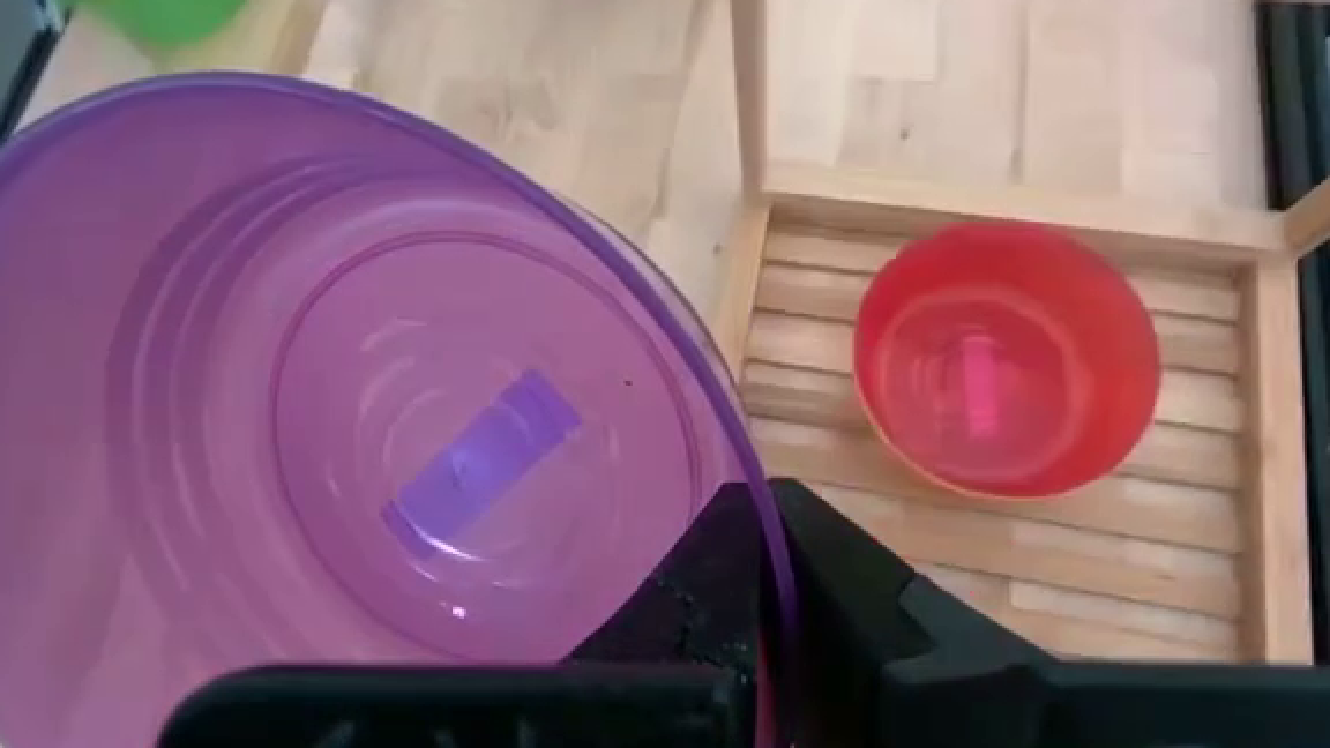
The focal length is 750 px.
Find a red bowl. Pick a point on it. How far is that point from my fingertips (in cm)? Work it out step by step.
Where the fingertips would meet: pixel (750, 509), depth ≈ 10.9 cm
Red bowl: pixel (1005, 358), depth ≈ 33.7 cm
Ahead = object depth - fingertip depth = 33.7 - 10.9 = 22.8 cm
Right of the fingertips ≈ 13.8 cm
Down from the fingertips ≈ -2.9 cm
Straight-line distance = sqrt(ahead^2 + right^2 + down^2) = sqrt(22.8^2 + 13.8^2 + (-2.9)^2) = 26.8 cm
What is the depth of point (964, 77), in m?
0.40
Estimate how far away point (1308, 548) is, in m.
0.30
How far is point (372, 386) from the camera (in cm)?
13.2
